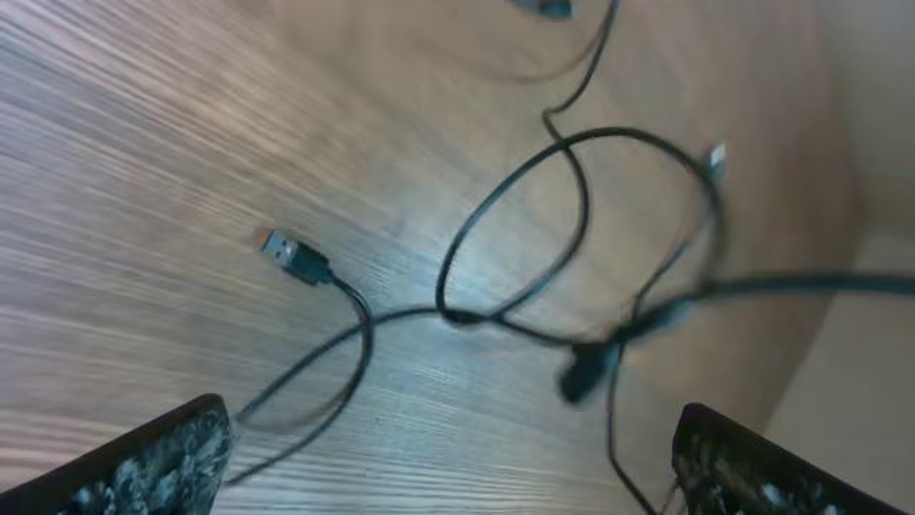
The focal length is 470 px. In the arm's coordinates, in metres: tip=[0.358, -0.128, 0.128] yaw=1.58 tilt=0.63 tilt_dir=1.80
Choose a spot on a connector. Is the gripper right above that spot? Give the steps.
Connector: at (293, 256)
Where the gripper would land: (268, 249)
Gap right in the picture ~ 0.011 m
Gap up in the picture ~ -0.005 m
Picture right, in the arm's axes = (cos(yaw), sin(yaw)) = (cos(1.58), sin(1.58)) = (-0.009, 1.000)
Picture up, in the arm's axes = (-sin(yaw), cos(yaw)) = (-1.000, -0.009)
Move = gap right * picture right + gap up * picture up = 0.011 * (-0.009, 1.000) + (-0.005) * (-1.000, -0.009) = (0.005, 0.011) m
Goal = tip + move = (0.358, -0.128) + (0.005, 0.011) = (0.363, -0.117) m
Length of the move = sqrt(0.005**2 + 0.011**2) = 0.012 m
Lined up (within 0.02 m)? 0.012 < 0.02, so yes
